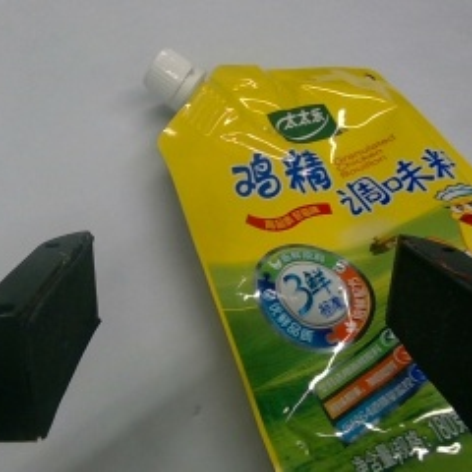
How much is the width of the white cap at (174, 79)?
2.0cm.
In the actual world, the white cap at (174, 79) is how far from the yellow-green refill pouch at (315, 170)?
7.3cm.
